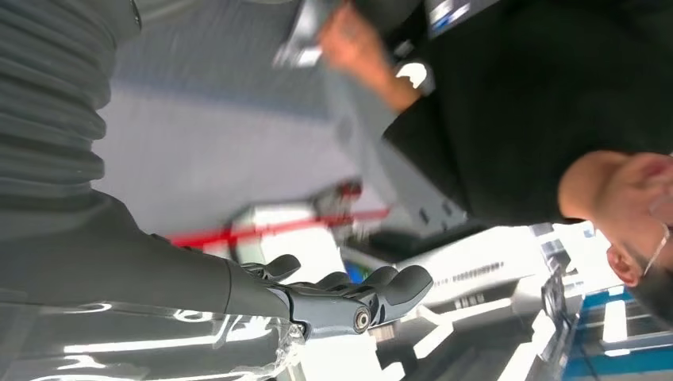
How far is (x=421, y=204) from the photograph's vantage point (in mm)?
997
